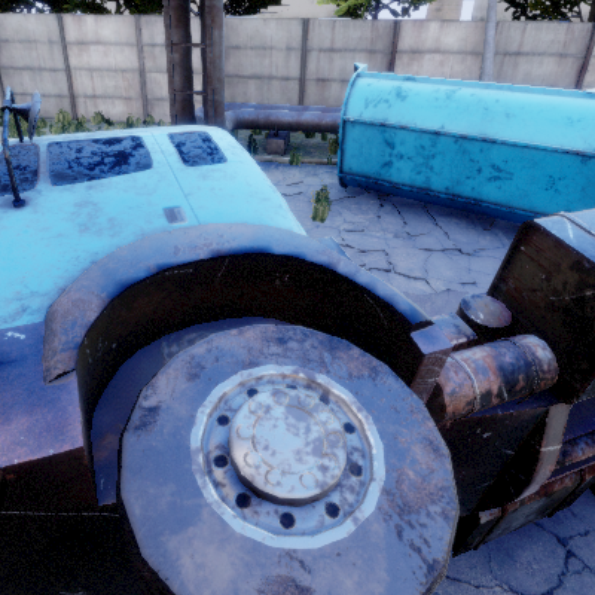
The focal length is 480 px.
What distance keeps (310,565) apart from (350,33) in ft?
53.3

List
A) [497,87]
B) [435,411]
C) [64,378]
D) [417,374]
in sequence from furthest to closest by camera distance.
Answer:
[497,87]
[435,411]
[417,374]
[64,378]

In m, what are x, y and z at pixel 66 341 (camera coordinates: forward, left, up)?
(1.91, 0.96, -0.18)

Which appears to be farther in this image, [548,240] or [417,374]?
[548,240]

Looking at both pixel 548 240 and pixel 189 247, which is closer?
pixel 189 247

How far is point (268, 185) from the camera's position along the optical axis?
3.23m

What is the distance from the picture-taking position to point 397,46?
1505 cm

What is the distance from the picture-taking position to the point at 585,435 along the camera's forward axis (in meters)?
3.86

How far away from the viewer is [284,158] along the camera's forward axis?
1356 centimetres

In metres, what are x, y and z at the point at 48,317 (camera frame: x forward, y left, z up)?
(2.05, 1.12, -0.08)

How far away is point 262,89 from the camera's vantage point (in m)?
16.0

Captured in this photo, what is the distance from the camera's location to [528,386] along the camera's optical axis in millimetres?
2925

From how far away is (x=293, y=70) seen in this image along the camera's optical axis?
15.5 m

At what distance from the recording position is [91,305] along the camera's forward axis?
2.08 metres

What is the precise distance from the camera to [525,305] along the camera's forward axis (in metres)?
3.25

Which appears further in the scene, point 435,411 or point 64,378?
point 435,411

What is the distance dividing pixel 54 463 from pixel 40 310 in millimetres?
730

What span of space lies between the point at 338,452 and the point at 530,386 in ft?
5.17

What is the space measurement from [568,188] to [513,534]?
6.56m

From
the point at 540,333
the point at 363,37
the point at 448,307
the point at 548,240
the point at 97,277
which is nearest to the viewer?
the point at 97,277

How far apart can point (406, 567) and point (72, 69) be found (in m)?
19.1

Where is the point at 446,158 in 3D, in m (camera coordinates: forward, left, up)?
(9.69, -2.96, 2.85)

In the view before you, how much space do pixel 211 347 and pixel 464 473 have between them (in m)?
2.21
